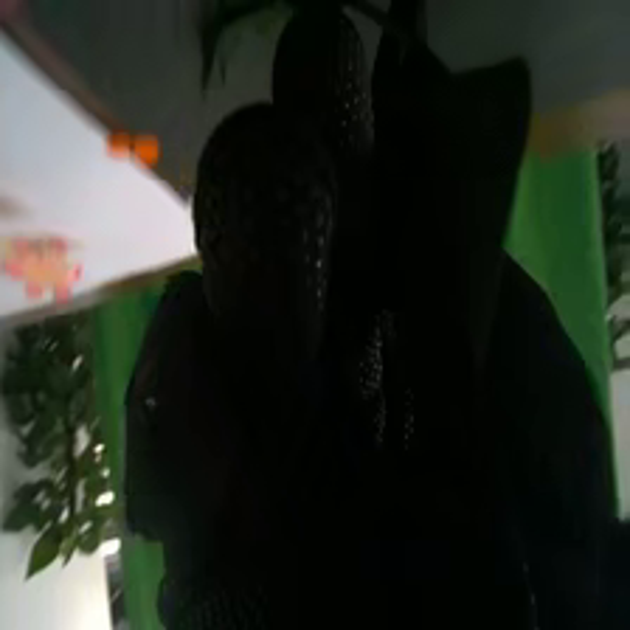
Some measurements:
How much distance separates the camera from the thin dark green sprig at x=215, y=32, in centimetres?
13.3
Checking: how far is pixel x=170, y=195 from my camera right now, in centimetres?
23.6
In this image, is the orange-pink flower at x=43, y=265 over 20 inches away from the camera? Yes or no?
No
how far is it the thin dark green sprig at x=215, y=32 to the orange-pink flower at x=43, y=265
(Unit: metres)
0.201
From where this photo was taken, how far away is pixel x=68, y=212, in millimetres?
216
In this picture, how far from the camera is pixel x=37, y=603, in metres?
2.553
